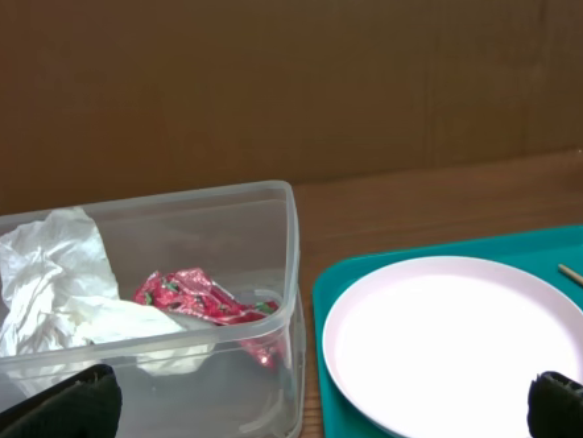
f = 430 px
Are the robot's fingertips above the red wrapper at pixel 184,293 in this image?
No.

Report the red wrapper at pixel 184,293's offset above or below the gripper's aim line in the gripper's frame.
The gripper should go 0.120 meters down.

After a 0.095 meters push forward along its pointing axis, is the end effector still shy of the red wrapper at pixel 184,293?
Yes.

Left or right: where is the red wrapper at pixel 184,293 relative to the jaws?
Going by the photo, left.

